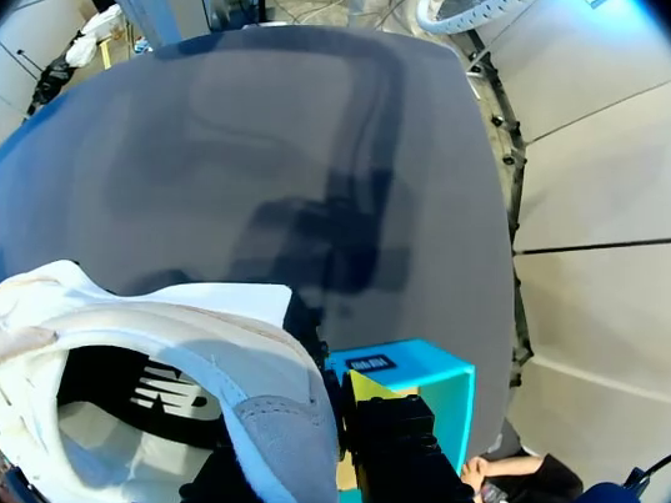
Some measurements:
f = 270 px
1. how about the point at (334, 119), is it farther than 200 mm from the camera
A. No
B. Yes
B
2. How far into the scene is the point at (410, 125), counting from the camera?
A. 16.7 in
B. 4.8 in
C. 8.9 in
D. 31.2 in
A
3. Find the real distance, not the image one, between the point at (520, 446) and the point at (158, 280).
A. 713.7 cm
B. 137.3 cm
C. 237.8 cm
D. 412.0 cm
B
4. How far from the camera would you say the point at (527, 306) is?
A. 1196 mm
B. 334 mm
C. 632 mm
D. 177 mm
A
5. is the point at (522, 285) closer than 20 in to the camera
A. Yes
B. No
B
